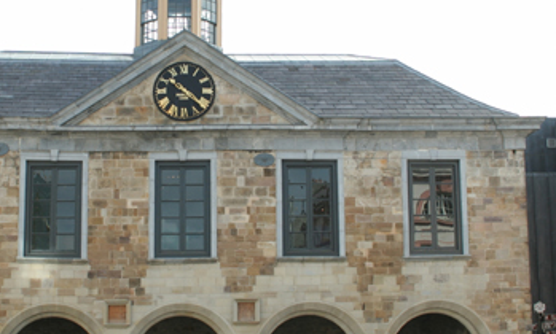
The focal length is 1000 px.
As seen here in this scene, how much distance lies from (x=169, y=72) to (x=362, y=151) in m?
4.77

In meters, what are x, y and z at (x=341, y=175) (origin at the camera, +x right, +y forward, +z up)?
(1.44, 22.94, -0.20)

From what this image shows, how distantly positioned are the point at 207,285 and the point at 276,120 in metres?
4.07

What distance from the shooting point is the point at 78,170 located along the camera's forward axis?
884 inches

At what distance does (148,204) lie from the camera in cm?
2242

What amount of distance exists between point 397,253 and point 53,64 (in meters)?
9.91

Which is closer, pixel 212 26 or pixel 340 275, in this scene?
pixel 340 275

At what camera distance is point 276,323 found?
2230 cm

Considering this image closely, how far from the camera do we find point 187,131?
22661 millimetres

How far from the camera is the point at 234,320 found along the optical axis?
22111 mm

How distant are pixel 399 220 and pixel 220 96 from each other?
195 inches

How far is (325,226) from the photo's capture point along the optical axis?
22951mm

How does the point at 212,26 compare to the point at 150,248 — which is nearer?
the point at 150,248

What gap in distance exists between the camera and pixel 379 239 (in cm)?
2284

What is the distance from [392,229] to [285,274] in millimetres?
2641

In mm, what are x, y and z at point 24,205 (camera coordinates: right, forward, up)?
(-5689, 22102, -877)

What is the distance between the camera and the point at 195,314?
22203 millimetres

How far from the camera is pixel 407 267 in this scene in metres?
22.8

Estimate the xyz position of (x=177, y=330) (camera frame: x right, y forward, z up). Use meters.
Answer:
(-2.56, 25.46, -4.18)

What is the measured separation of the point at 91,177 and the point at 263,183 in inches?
154

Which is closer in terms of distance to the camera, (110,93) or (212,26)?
(110,93)
